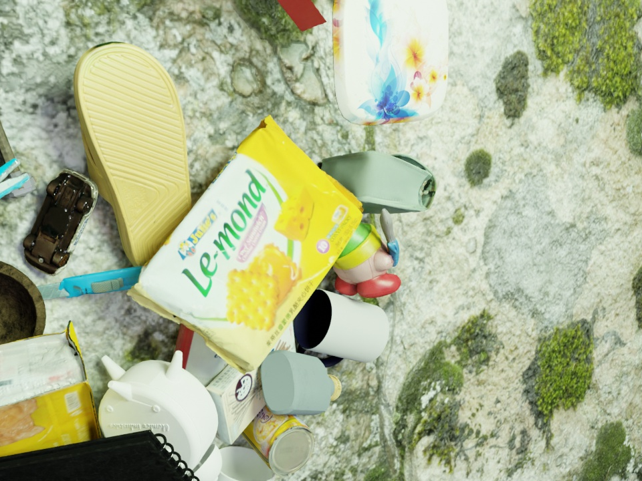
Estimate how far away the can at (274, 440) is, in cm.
76.2
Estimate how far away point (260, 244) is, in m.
0.62
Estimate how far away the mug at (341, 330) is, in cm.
80.8
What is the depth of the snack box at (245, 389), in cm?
74.0
